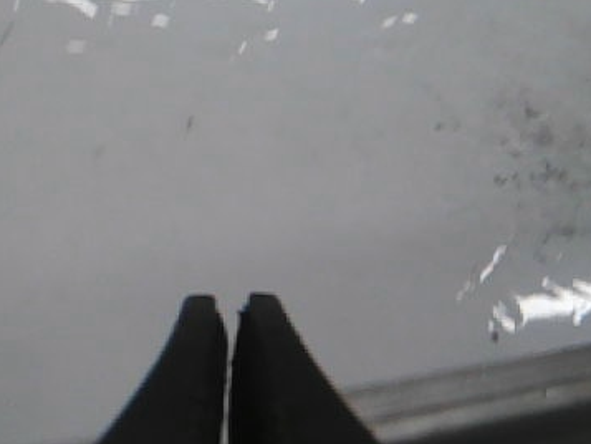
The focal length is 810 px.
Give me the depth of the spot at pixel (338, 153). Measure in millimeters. 271 millimeters
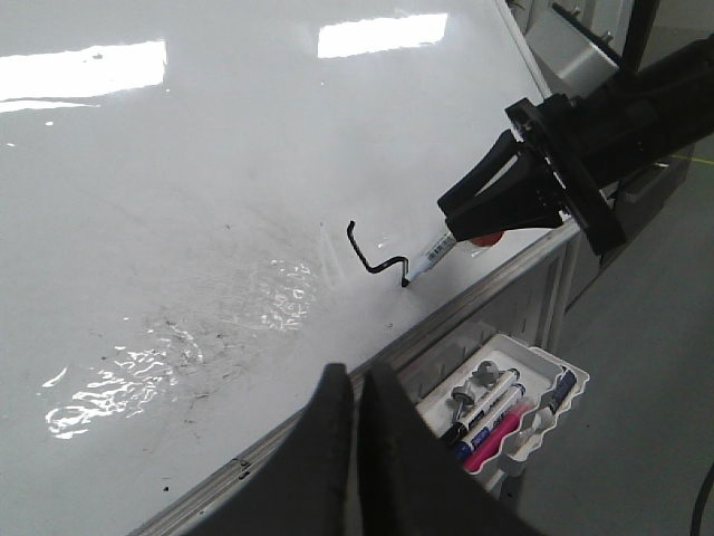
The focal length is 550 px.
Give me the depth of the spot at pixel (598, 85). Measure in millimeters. 326 millimeters
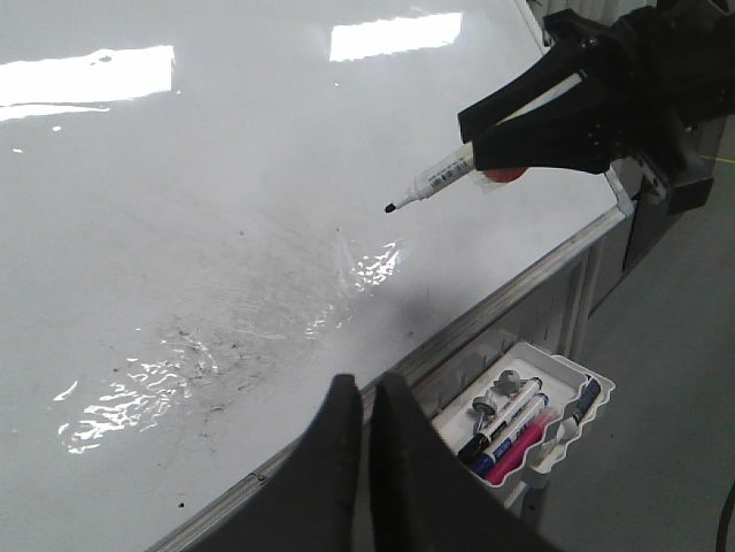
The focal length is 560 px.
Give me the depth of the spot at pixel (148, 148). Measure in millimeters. 327 millimeters
